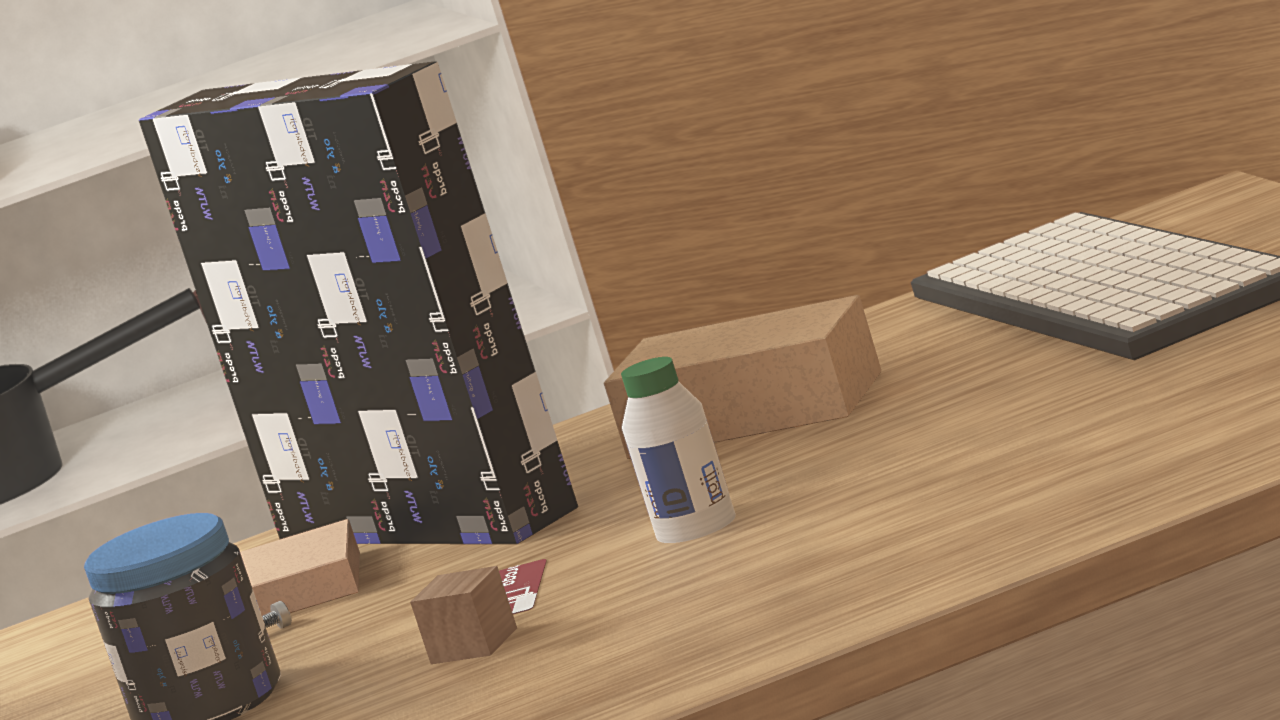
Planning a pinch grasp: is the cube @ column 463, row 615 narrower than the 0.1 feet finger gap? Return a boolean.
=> false
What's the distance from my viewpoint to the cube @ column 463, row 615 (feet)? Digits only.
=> 7.3
